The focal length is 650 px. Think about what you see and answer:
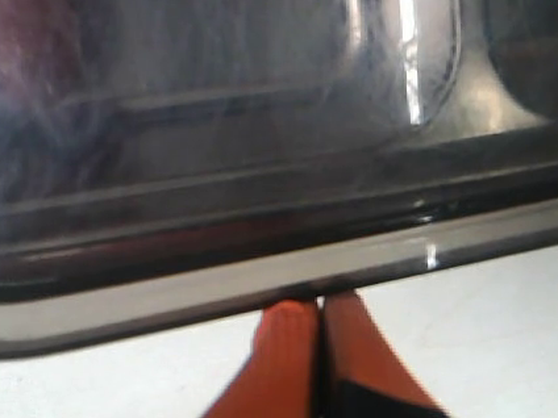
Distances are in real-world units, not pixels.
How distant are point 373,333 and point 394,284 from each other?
0.099 metres

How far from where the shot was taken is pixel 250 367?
90 millimetres

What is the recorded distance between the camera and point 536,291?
0.660 ft

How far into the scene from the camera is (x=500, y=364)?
0.208 metres

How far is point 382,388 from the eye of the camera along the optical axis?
0.273ft

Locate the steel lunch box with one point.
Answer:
(413, 26)

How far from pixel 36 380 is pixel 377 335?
0.129 meters

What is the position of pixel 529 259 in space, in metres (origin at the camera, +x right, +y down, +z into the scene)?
(0.077, 0.016, 0.198)

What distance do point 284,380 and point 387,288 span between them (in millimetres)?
114

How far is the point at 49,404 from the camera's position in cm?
19.4

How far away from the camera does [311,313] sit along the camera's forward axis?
0.345 feet

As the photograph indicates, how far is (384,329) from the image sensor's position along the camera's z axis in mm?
200

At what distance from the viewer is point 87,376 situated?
7.60 inches

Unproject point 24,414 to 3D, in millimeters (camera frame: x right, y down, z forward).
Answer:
(-72, 58, 195)
